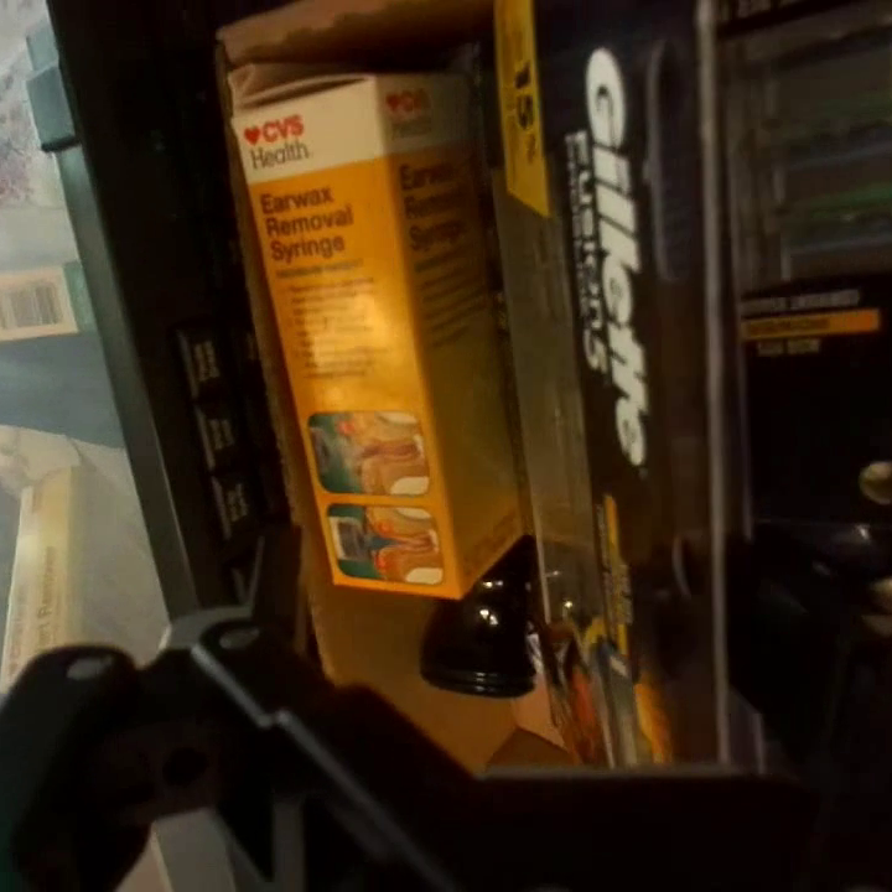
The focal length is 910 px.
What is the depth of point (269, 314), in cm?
24.0
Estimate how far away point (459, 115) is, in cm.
21.8
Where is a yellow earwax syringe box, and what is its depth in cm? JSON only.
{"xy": [353, 138], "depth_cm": 20.7}
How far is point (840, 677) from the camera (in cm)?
10.6
